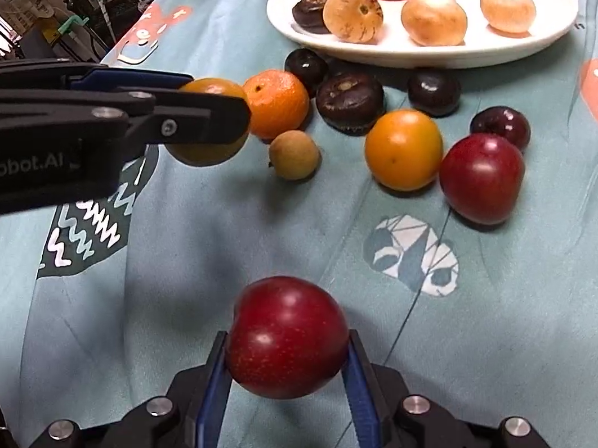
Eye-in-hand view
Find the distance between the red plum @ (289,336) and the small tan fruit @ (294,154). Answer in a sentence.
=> A straight line from the red plum @ (289,336) to the small tan fruit @ (294,154) would be 10.9 cm long.
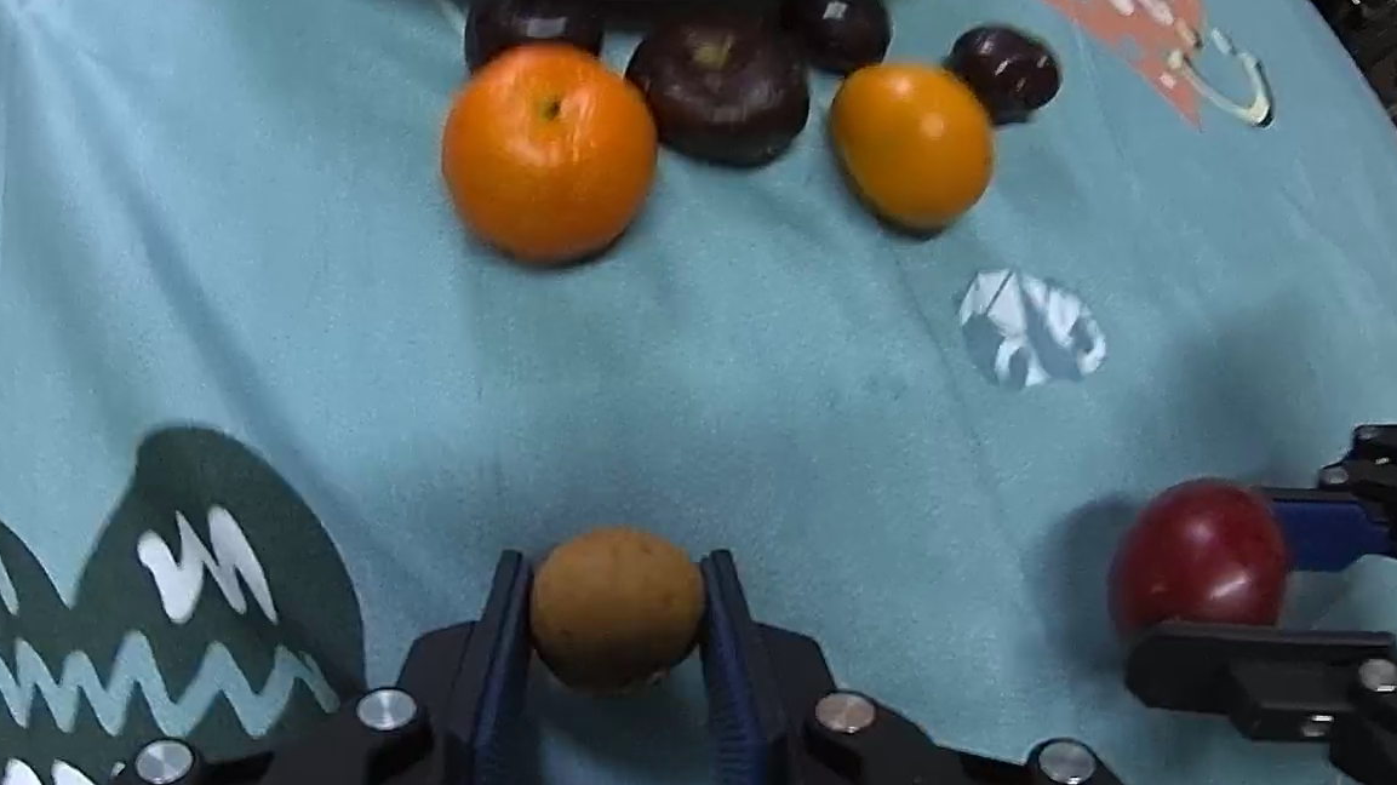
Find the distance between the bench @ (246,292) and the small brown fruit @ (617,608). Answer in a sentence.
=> A straight line from the bench @ (246,292) to the small brown fruit @ (617,608) would be 10.7 cm long.
